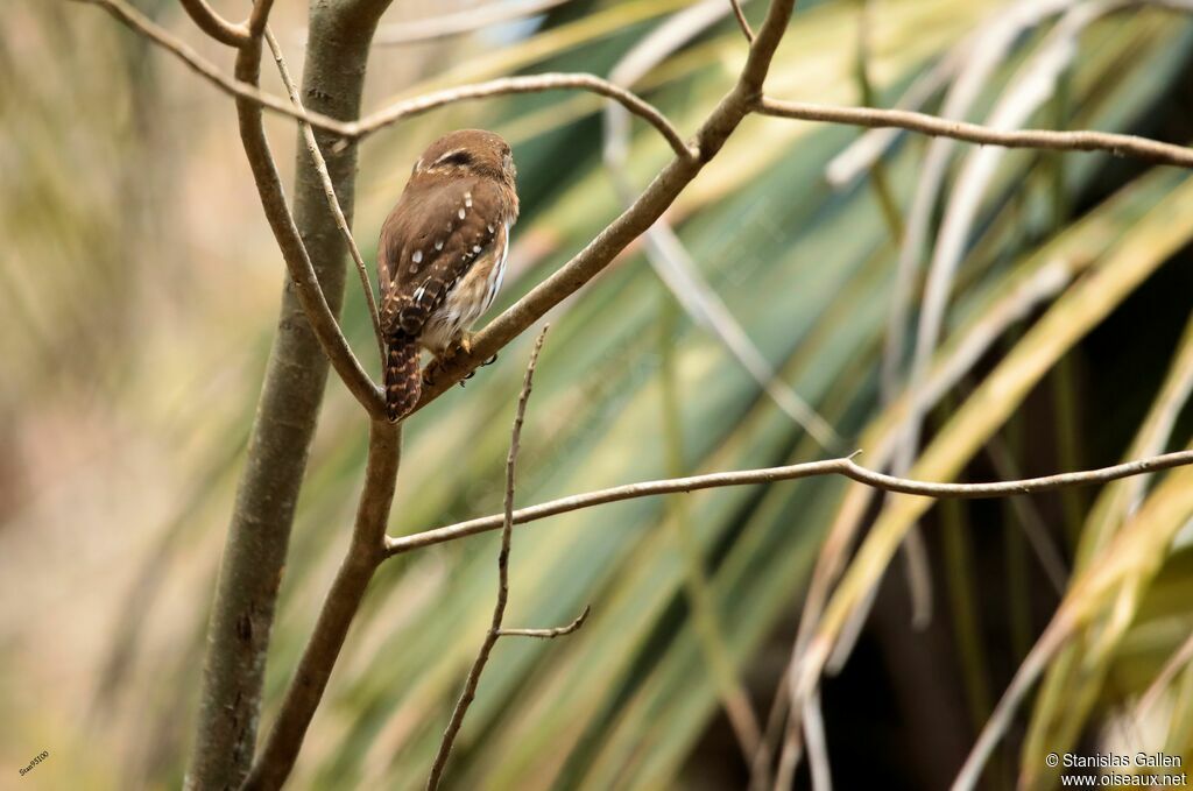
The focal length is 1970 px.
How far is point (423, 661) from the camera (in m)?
1.310
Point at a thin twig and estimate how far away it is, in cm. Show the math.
Location: (330, 192)
Endpoints: (267, 28), (385, 366)
Size in pixels = √((385 − 267)² + (366 − 28)²) = 358 px
Actual size ≈ 17.3 cm
Distance = focal length × actual size / size in pixels = 1970 × 17.3 / 358 = 95.2 cm
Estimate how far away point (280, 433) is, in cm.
109.7
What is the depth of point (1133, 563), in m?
1.093
